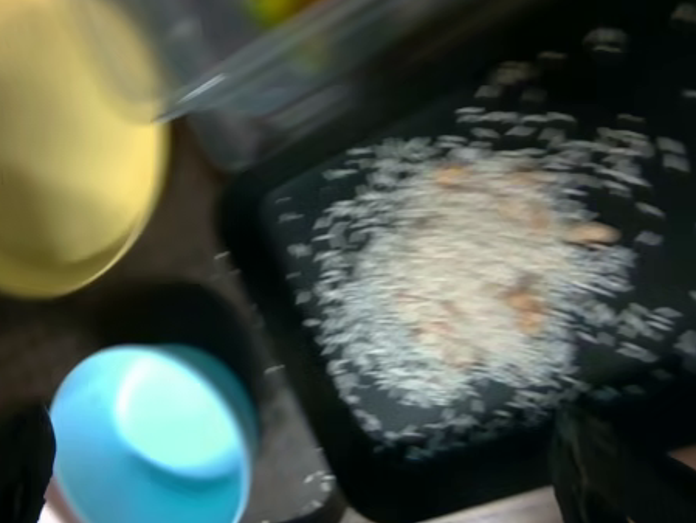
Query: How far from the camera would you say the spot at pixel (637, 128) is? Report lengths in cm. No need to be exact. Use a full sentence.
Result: From where the picture was taken, the spot at pixel (637, 128) is about 24 cm away.
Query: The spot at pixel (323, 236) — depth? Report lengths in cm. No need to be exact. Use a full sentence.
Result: The depth of the spot at pixel (323, 236) is 27 cm.
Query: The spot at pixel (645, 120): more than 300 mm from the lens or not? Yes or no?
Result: no
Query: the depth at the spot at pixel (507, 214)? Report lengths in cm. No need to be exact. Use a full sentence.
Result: Measured from the camera, the spot at pixel (507, 214) is 25 cm away.
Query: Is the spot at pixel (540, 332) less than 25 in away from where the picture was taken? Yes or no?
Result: yes
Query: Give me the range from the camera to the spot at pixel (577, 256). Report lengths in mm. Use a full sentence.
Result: Relative to the camera, the spot at pixel (577, 256) sits at a depth of 247 mm.
